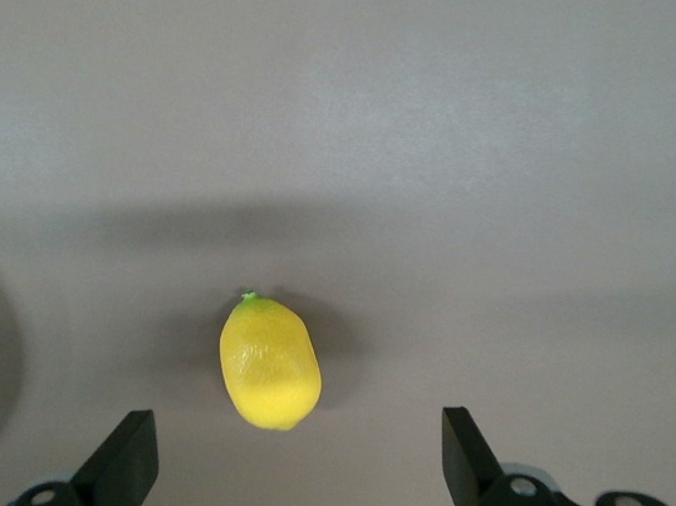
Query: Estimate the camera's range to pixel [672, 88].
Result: Close to 32.6 centimeters.
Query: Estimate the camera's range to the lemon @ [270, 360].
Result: Close to 29.9 centimeters.
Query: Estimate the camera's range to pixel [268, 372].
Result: Close to 29.9 centimeters.
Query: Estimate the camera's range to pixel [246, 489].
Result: Close to 37.1 centimeters.
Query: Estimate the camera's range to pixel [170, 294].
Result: Close to 34.5 centimeters.
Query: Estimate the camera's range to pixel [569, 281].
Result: Close to 34.7 centimeters.
